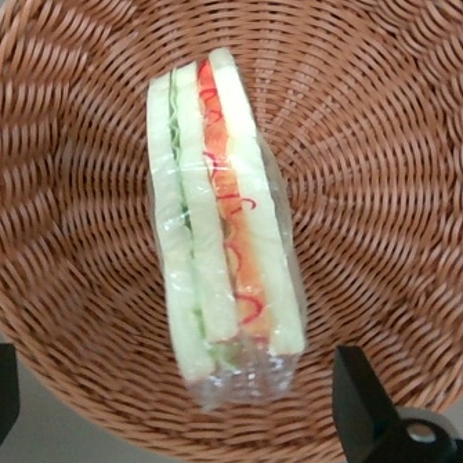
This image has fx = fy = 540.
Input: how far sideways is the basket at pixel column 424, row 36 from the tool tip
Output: Should be 11.4 cm to the right.
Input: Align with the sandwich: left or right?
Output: Going by the photo, right.
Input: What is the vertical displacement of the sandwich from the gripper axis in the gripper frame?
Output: Nudge it 2.6 cm up.
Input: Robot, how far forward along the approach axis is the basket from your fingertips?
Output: 11.8 cm ahead.
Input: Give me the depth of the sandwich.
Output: Depth: 21.5 cm.
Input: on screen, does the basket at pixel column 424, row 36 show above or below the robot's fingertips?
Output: The basket at pixel column 424, row 36 appears above the robot's fingertips in the shot.
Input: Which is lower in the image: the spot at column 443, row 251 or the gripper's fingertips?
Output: The gripper's fingertips are lower in the image.
